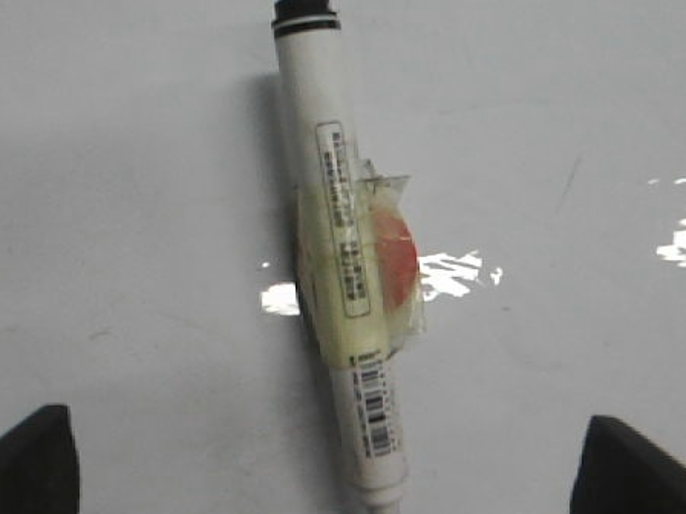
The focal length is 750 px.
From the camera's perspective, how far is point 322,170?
16.9cm

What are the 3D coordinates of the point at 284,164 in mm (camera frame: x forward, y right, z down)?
(192, -15, -24)

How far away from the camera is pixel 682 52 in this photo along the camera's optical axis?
210mm

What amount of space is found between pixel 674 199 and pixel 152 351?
14.5 cm

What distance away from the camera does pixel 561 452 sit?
204 millimetres

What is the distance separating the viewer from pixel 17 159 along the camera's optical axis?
18.0cm

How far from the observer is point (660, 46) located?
0.687 feet

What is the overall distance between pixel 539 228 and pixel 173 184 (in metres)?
0.097

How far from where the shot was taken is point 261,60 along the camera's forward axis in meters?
0.190

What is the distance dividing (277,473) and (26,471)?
0.103 m

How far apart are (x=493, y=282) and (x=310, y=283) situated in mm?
53

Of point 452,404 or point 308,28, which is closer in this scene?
point 308,28

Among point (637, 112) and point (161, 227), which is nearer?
point (161, 227)

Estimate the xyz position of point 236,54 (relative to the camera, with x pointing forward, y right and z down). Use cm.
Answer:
(18.9, -2.7, -5.1)

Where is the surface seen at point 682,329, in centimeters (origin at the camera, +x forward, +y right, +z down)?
(21.1, 9.3, 2.0)

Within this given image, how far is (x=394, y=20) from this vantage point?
19.6 cm

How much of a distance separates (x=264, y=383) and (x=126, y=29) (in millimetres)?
94

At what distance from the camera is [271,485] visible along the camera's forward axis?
19.1 centimetres

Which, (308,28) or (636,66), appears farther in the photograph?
(636,66)

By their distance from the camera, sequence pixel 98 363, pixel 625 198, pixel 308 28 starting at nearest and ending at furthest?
pixel 308 28, pixel 98 363, pixel 625 198

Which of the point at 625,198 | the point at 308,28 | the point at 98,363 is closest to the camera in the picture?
the point at 308,28

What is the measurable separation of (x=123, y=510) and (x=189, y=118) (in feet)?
0.319

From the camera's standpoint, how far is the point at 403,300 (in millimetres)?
187
